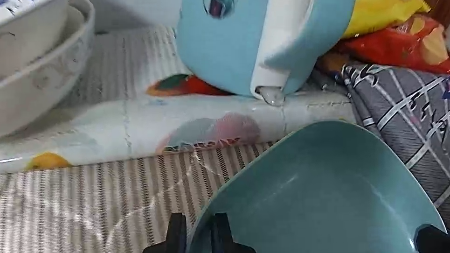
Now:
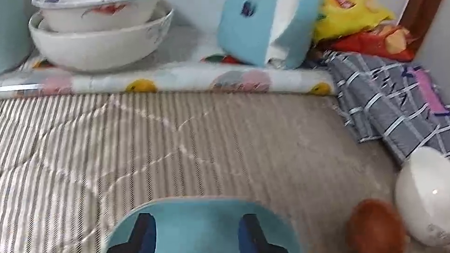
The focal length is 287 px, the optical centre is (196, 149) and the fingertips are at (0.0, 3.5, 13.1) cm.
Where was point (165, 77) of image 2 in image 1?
[79, 146]
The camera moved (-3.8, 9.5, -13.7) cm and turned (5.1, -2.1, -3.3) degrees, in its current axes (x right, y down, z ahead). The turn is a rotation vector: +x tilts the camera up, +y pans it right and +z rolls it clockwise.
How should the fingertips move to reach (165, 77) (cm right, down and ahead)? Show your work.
Same point in image 1: (79, 146)
Lens distortion: small
Corrected for the turn = (79, 146) rotated by (-5.1, 2.1, 3.3) degrees = (91, 165)
Parallax in y = 165 - 77 = 88 px
Pixels from centre = 165 - 149 = 16 px
Depth = (focal length * move down - pixels from centre * move ahead) / parallax = (287 * 9.5 - 16 * (-13.7)) / 88 = (2726.5 - (-219.2)) / 88 = 2945.7 / 88 = 33.5 cm
Right of the camera ≈ -3.8 cm
Down from the camera ≈ -8.6 cm
From the fingertips = (right, down, depth) - fingertips = (-3.8, -8.6, 33.5) - (0.0, 3.5, 13.1) = (-3.8, -12.1, 20.4) cm
Between the fingers? no
